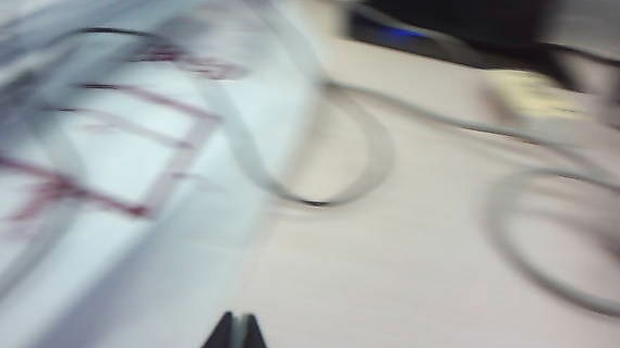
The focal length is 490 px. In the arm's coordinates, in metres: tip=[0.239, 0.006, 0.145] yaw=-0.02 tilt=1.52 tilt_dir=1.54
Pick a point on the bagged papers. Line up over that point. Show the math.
Bagged papers: at (72, 79)
Where the gripper would land: below the picture
Gap right in the picture ≈ -0.115 m
Gap up in the picture ≈ 0.211 m
Picture right, in the arm's axes = (cos(yaw), sin(yaw)) = (cos(-0.02), sin(-0.02)) = (1.000, -0.020)
Picture up, in the arm's axes = (-sin(yaw), cos(yaw)) = (0.020, 1.000)
Move = gap right · picture right + gap up · picture up = -0.115 · (1.000, -0.020) + 0.211 · (0.020, 1.000) = (-0.111, 0.213) m
Target = tip + move = (0.239, 0.006) + (-0.111, 0.213) = (0.128, 0.219) m
Distance to move = √((-0.111)² + 0.213²) = 0.240 m
Lined up to begin with (within 0.02 m)? 0.240 ≥ 0.02, so no
